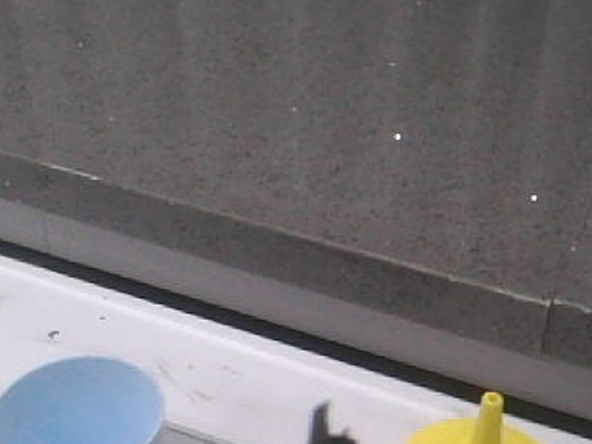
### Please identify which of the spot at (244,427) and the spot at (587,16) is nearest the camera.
the spot at (244,427)

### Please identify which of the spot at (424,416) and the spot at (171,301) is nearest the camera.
the spot at (424,416)

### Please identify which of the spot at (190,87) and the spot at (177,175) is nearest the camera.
the spot at (177,175)

